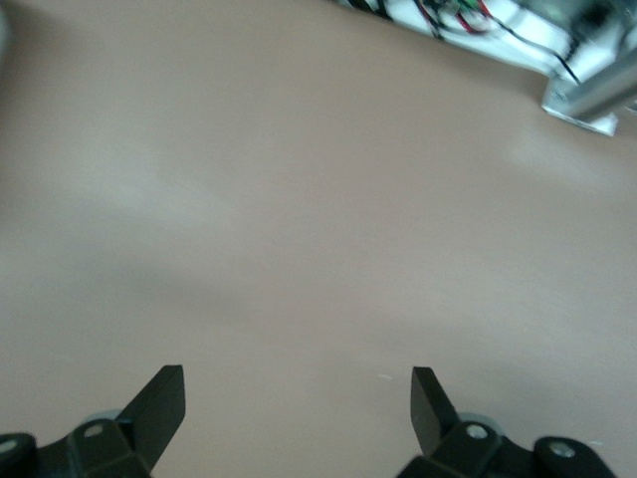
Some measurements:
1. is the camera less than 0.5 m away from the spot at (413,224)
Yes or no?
yes
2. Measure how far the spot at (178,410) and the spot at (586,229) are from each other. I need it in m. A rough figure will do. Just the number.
0.44
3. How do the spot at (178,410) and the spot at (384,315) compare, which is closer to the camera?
spot at (178,410)
